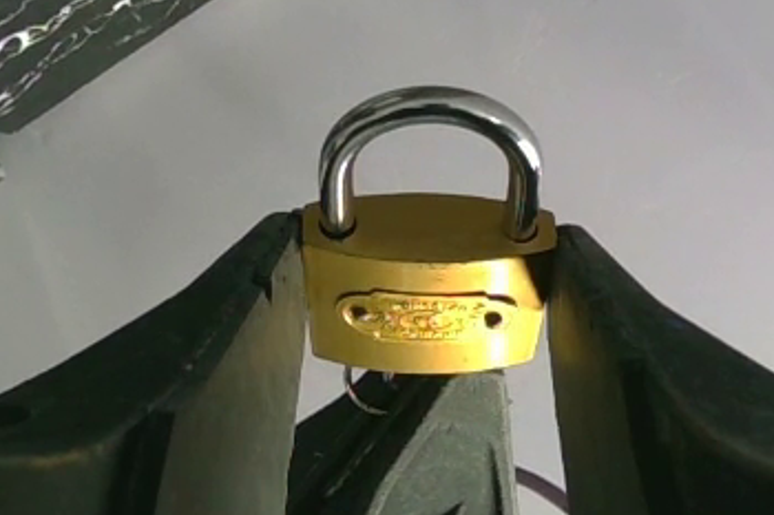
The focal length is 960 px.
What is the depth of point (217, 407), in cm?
9.3
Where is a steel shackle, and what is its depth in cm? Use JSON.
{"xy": [425, 104], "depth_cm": 14.3}
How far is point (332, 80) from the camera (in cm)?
70.7
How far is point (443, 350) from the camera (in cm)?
14.5
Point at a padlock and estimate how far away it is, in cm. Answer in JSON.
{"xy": [425, 264], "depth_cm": 14.0}
